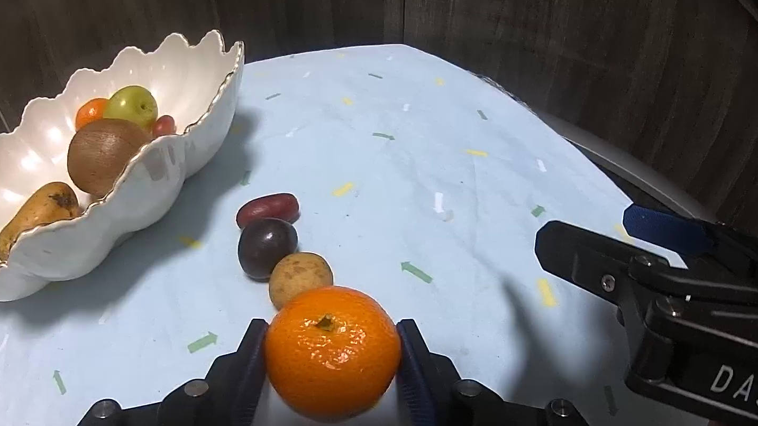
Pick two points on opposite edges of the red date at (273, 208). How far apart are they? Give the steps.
Actual size ≈ 3.2 cm
Endpoints: (237, 213), (299, 206)
Apparent size = sqrt((299 - 237)^2 + (213 - 206)^2) = 62 px
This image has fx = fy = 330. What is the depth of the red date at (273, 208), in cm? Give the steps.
Depth = focal length * actual size / apparent size = 330 * 3.2 / 62 = 17.0 cm
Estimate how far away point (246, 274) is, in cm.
15.2
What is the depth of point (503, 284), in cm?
13.8
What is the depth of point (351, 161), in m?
0.201
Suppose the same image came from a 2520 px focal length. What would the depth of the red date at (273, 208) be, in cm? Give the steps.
Depth = focal length * actual size / apparent size = 2520 * 3.2 / 62 = 130.1 cm
